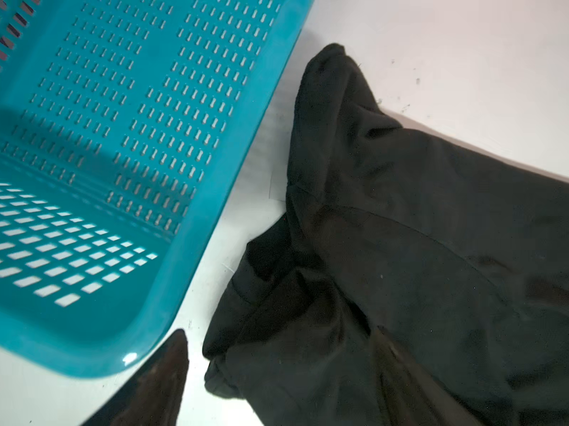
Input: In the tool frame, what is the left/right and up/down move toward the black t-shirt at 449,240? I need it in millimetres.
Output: You'd move 144 mm right and 20 mm down.
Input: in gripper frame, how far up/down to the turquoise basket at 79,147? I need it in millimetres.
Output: Shift 40 mm up.
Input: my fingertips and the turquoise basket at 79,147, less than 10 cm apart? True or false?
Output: false
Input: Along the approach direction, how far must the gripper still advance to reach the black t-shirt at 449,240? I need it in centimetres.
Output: Looks like 10.0 cm.
